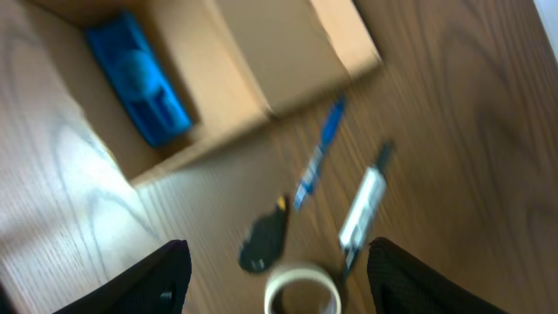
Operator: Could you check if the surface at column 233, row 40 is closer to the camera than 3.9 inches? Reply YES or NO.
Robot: NO.
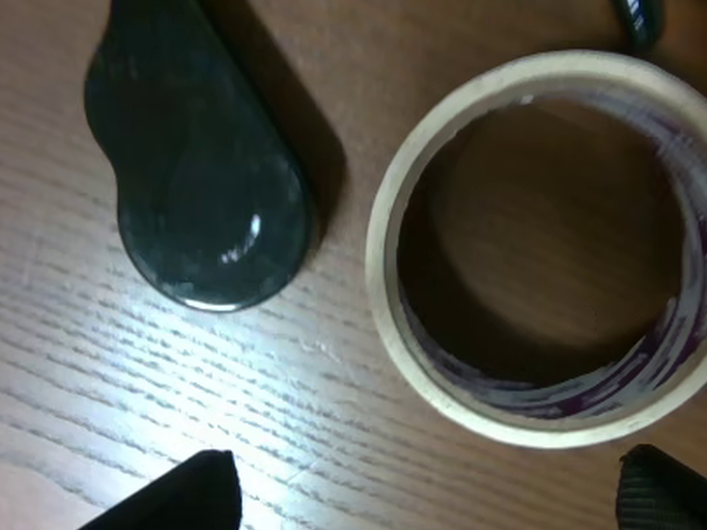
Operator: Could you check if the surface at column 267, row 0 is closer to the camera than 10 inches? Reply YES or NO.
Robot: YES.
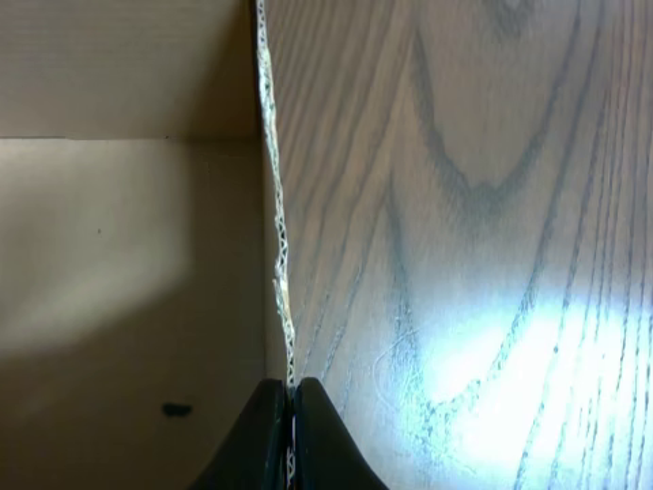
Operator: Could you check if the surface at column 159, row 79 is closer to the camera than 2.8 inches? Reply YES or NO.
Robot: NO.
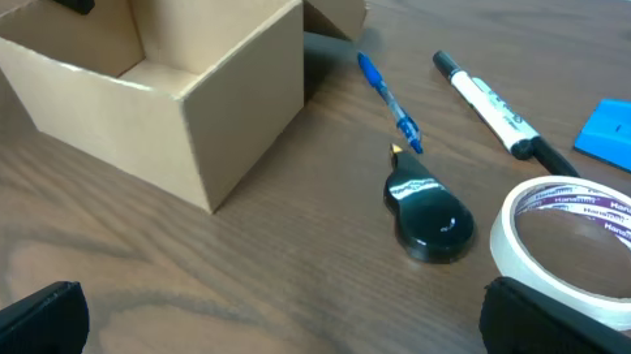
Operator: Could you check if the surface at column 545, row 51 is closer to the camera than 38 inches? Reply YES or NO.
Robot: YES.
